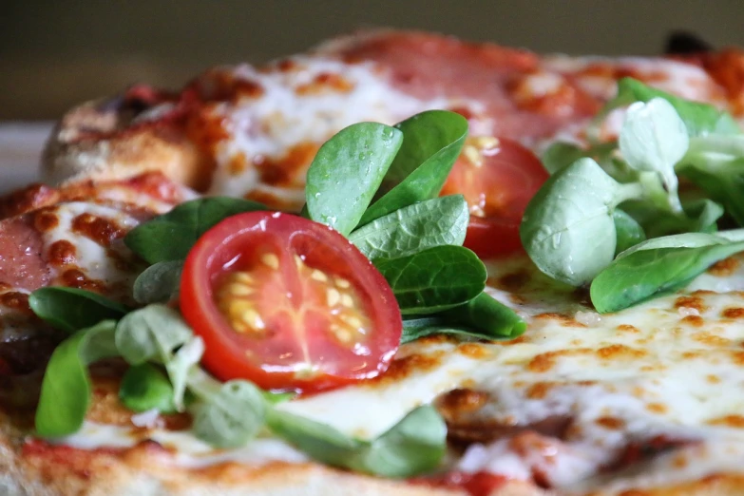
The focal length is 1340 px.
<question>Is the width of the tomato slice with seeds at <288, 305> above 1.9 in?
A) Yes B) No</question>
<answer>B)</answer>
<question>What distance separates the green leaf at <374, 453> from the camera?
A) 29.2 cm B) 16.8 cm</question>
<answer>B)</answer>
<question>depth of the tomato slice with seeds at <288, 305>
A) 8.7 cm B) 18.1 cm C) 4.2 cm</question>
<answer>B)</answer>
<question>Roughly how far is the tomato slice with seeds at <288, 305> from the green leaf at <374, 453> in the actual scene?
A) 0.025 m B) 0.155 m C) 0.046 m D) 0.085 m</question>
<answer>A)</answer>
